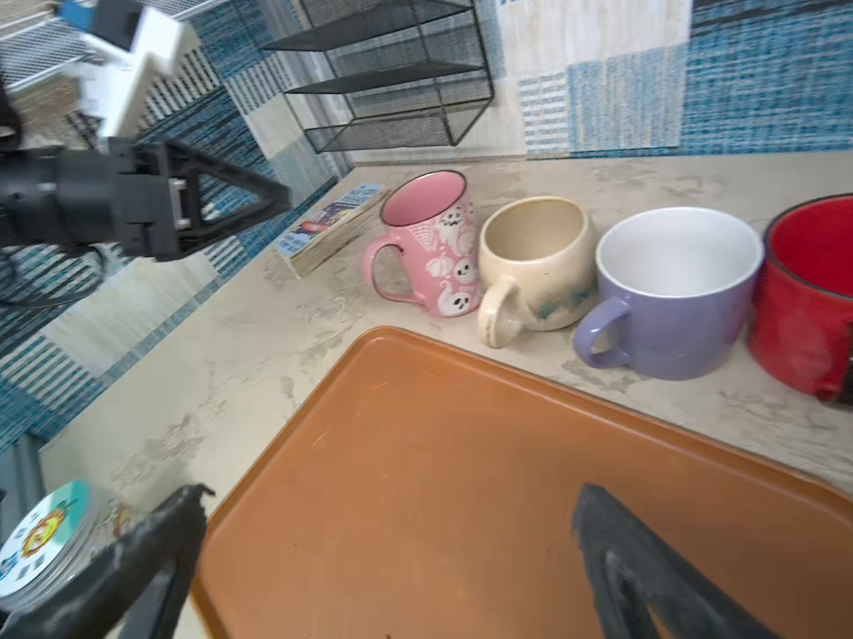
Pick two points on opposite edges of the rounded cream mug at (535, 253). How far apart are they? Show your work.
Real size ≈ 11.4 cm
Opposite edges: (534, 197), (538, 331)
Apparent size = √((538 - 534)² + (331 - 197)²) = 134 px
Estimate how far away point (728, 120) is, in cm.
43.1
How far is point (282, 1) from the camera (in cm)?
69.5
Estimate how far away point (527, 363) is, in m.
0.334
